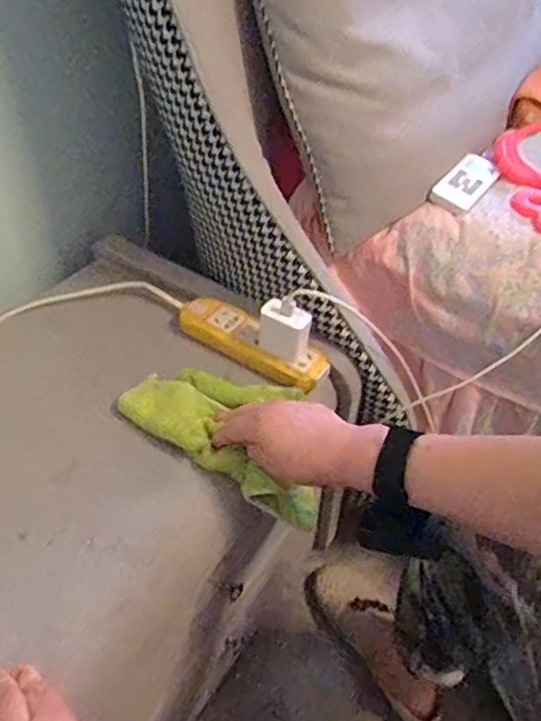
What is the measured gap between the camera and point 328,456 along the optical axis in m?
0.51

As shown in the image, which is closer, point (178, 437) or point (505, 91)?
point (178, 437)

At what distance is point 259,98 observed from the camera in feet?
2.27

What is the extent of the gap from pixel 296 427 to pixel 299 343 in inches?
5.98

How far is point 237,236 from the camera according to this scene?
683mm

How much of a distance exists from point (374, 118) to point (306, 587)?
2.349 ft

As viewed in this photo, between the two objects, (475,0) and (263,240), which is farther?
(475,0)

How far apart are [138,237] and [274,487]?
0.41 m

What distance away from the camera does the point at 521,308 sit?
0.71 m

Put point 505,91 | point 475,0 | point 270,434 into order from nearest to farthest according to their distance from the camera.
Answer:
point 270,434, point 475,0, point 505,91

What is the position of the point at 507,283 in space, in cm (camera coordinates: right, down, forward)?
(28.2, -9.1, 72.1)

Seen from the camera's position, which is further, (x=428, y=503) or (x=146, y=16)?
(x=146, y=16)

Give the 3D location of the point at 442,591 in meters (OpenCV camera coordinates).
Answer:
(0.157, 0.209, 0.572)

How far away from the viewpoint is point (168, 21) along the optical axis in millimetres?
534

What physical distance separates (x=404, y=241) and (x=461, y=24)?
1.223 feet

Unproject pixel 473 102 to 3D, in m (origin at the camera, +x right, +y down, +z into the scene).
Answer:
(0.308, -0.390, 0.897)

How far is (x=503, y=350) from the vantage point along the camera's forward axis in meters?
0.74

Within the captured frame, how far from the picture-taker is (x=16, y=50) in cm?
64.7

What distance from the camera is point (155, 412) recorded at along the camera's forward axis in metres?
0.62

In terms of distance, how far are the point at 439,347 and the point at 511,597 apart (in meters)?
0.35

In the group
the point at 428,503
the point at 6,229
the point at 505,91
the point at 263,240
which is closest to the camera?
the point at 428,503

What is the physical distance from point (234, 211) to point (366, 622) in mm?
609

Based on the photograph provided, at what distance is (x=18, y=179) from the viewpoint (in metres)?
0.73
